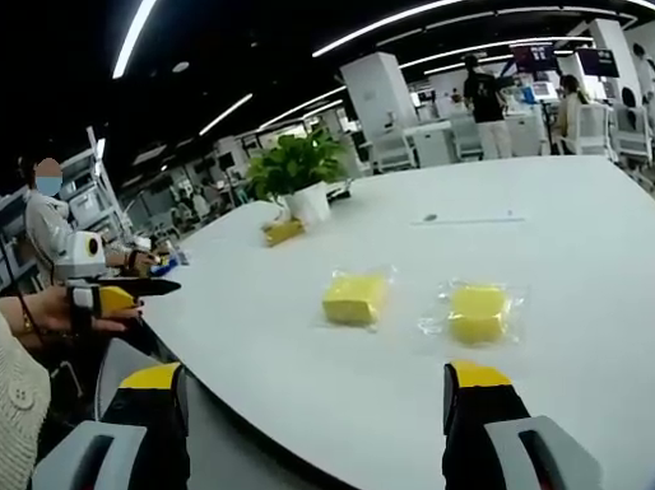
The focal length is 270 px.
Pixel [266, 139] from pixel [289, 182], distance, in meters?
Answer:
About 5.400 meters, straight-line.
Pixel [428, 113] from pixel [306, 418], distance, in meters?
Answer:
About 6.096 meters, straight-line.
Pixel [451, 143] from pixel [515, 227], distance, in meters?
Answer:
About 2.936 meters, straight-line.
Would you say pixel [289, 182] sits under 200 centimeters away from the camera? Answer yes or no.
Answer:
Yes.
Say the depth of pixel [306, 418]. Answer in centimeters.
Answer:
Looks like 27.1 centimeters.
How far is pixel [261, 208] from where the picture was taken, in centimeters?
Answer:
I'd estimate 161.7 centimeters.
